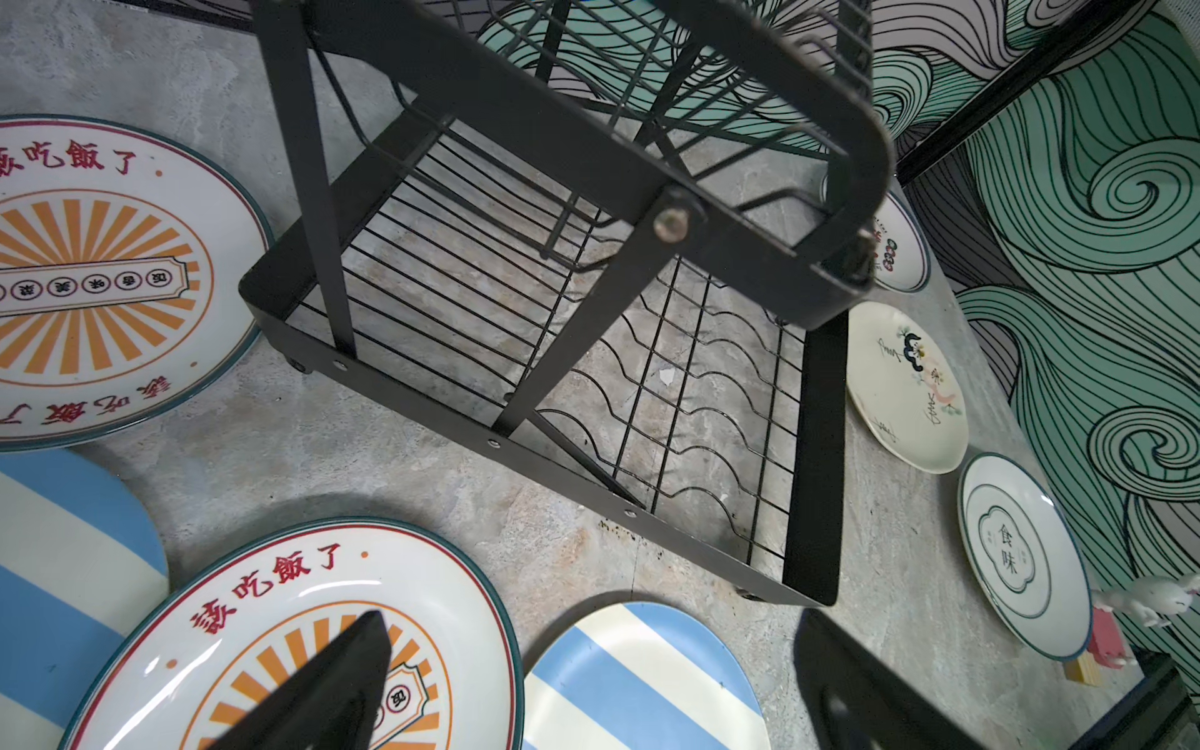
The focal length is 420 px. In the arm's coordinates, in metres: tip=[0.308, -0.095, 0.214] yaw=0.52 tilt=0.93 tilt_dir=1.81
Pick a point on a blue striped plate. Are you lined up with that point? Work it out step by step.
Blue striped plate: pixel (639, 680)
Spot straight below the gripper: (481, 601)
Error right in the picture ~ 0.113 m
Error up in the picture ~ -0.048 m
Picture right, in the arm's axes = (cos(yaw), sin(yaw)) = (cos(0.52), sin(0.52)) = (0.868, 0.497)
Picture up, in the arm's axes = (-sin(yaw), cos(yaw)) = (-0.497, 0.868)
Move = error right * picture right + error up * picture up = 0.113 * (0.868, 0.497) + (-0.048) * (-0.497, 0.868) = (0.122, 0.014) m
Target = tip + move = (0.308, -0.095) + (0.122, 0.014) = (0.430, -0.081) m
Distance to move = sqrt(0.122**2 + 0.014**2) = 0.123 m
Lined up (within 0.02 m)? 0.123 >= 0.02, so no
